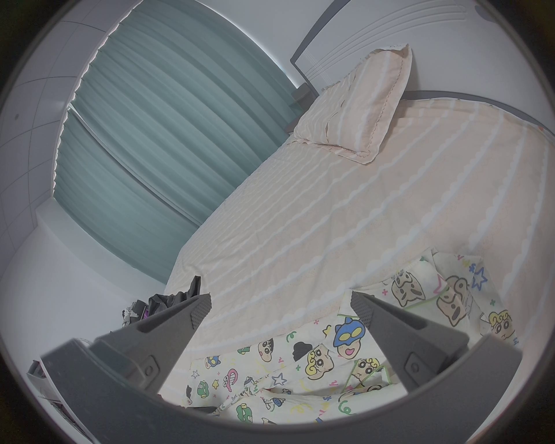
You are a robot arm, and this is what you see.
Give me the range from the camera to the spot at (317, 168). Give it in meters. 0.476 meters from the camera.
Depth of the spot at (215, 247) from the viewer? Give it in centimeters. The depth is 71.3 centimeters.
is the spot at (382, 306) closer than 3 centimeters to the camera nope
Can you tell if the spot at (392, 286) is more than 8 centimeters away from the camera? yep
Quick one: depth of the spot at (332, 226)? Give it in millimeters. Somewhere near 295 millimeters.
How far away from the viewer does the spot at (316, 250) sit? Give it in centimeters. Roughly 29.0 centimeters.
